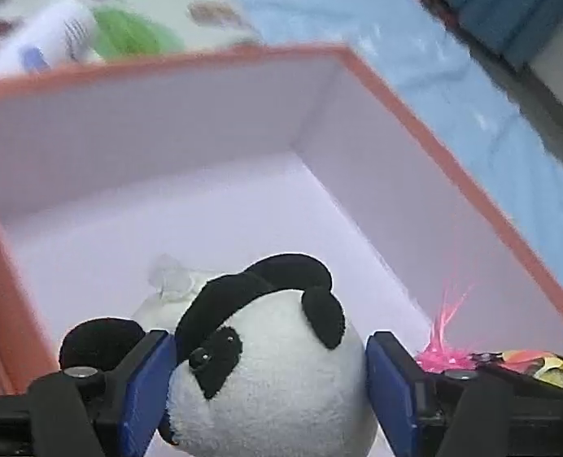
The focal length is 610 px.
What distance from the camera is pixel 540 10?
2.060 metres

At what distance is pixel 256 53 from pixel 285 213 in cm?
13.4

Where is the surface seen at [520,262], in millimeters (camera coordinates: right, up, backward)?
(163, -24, -394)

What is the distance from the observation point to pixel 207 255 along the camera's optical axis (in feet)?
1.409

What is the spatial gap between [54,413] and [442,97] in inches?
27.92

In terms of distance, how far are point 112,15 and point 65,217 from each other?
25.1 centimetres

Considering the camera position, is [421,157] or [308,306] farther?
[421,157]

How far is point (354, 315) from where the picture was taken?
1.469ft

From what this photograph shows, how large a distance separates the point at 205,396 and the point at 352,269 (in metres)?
0.345

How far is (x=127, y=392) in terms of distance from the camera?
0.352 ft

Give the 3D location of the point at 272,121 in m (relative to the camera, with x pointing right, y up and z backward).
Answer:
(-0.007, 0.085, -0.481)

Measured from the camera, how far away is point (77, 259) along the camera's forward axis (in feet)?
1.263

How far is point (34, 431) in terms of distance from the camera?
8.2 centimetres

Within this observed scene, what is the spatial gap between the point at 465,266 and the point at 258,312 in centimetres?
31.7

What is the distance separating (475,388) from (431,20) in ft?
2.837

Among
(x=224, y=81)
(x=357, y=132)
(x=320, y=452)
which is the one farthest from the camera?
(x=357, y=132)

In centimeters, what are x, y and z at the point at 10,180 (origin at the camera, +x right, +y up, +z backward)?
(-16.7, 2.9, -35.1)

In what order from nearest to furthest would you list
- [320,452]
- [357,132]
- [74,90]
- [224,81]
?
[320,452], [74,90], [224,81], [357,132]

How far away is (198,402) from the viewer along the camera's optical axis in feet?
0.456

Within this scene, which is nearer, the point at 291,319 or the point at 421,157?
the point at 291,319

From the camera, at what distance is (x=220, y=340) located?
143mm

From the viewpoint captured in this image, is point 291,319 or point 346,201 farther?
point 346,201

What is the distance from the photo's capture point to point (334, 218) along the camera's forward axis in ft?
1.651
